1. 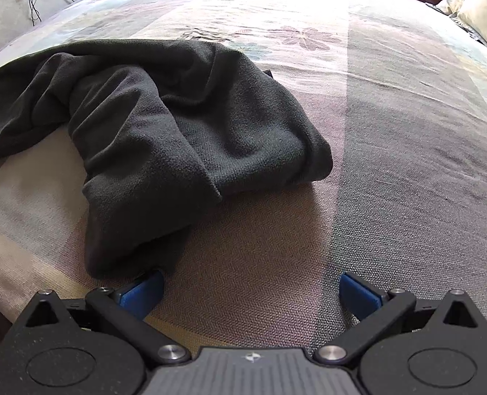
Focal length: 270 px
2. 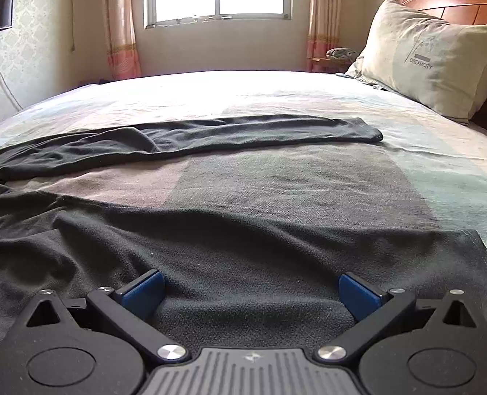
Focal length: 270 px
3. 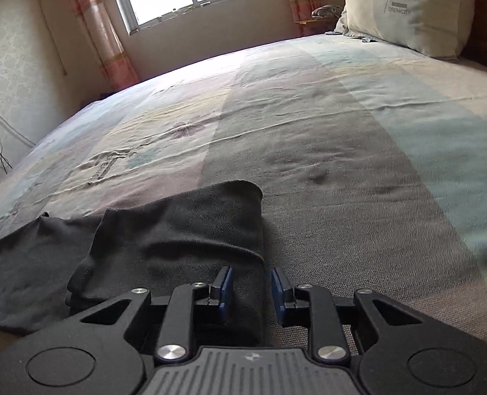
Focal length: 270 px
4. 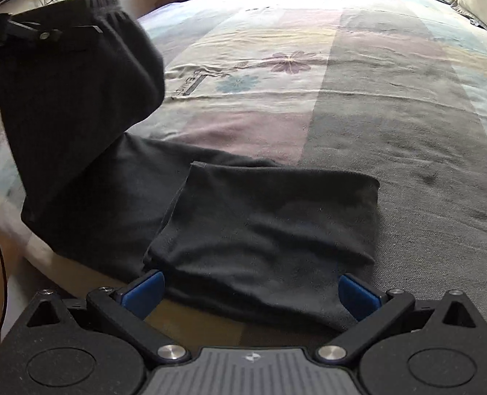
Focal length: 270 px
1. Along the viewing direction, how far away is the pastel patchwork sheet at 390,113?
The depth of the pastel patchwork sheet at 390,113 is 297 millimeters.
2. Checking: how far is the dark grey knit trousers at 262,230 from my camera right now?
Seen from the camera, the dark grey knit trousers at 262,230 lie at a depth of 211 millimeters.
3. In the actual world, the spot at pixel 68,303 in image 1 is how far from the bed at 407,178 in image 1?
The spot at pixel 68,303 in image 1 and the bed at 407,178 in image 1 are 228 millimeters apart.
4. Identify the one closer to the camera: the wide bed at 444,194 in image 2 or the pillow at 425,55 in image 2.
Between the wide bed at 444,194 in image 2 and the pillow at 425,55 in image 2, the one that comes first in depth is the wide bed.
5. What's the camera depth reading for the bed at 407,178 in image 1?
Measured from the camera, the bed at 407,178 in image 1 is 186 millimeters away.
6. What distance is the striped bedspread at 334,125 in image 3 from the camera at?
From where the picture was taken, the striped bedspread at 334,125 in image 3 is about 345 millimeters away.
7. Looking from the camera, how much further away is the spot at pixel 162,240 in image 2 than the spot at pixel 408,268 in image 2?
With the spot at pixel 408,268 in image 2 set to zero depth, the spot at pixel 162,240 in image 2 sits at 36 millimeters.
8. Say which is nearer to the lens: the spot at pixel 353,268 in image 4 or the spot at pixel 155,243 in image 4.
Between the spot at pixel 353,268 in image 4 and the spot at pixel 155,243 in image 4, the lens is nearest to the spot at pixel 353,268 in image 4.
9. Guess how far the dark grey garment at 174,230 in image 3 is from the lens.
The distance from the camera to the dark grey garment at 174,230 in image 3 is 231 millimeters.
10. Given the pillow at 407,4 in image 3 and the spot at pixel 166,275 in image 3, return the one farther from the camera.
Seen from the camera, of the pillow at 407,4 in image 3 and the spot at pixel 166,275 in image 3 the further one is the pillow at 407,4 in image 3.
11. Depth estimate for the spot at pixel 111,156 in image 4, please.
The distance between the lens and the spot at pixel 111,156 in image 4 is 329 millimeters.
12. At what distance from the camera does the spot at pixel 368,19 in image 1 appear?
The camera's distance to the spot at pixel 368,19 in image 1 comes out to 440 millimeters.
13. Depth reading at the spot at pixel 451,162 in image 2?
The spot at pixel 451,162 in image 2 has a depth from the camera of 304 millimeters.
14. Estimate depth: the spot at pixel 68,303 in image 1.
Relative to the camera, the spot at pixel 68,303 in image 1 sits at a depth of 80 millimeters.
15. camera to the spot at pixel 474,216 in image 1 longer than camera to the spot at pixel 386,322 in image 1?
Yep
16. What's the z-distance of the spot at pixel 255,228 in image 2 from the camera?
The z-distance from the camera to the spot at pixel 255,228 in image 2 is 179 millimeters.
